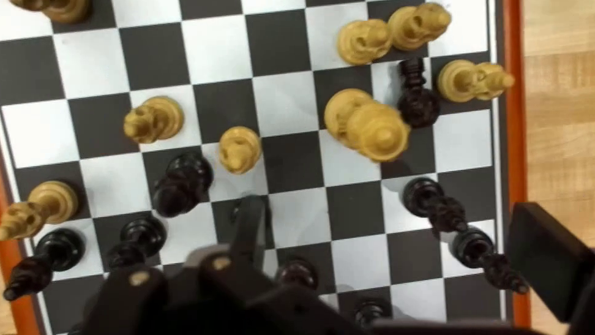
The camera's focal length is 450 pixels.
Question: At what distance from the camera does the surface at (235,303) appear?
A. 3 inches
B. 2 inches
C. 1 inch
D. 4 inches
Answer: D.

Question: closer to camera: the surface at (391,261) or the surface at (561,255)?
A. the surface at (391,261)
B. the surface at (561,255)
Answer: B.

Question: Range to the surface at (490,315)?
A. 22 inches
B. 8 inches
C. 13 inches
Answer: C.

